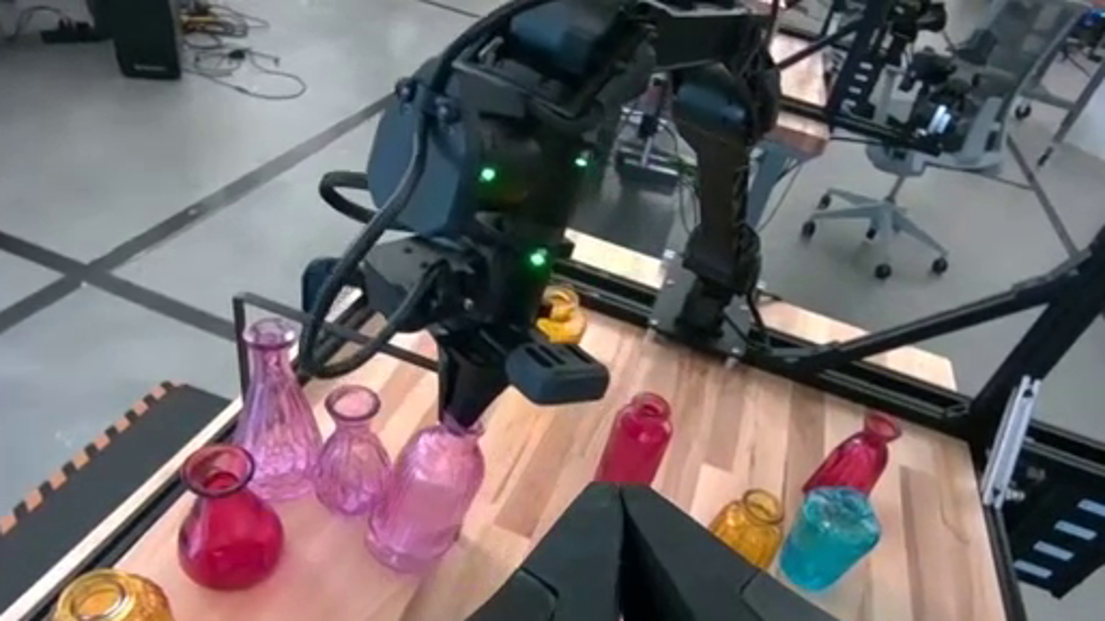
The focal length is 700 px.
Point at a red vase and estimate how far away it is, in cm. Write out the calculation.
Location: (228, 529)
Edge pixels: (188, 517), (278, 517)
Span in the image = 278 − 188 = 90 px
Actual span ≈ 5.9 cm
Distance from the camera = focal length × actual span ÷ span in the image = 700 × 5.9 ÷ 90 = 45.9 cm
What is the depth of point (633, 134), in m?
2.936
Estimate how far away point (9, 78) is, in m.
2.804
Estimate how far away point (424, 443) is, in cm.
46.7
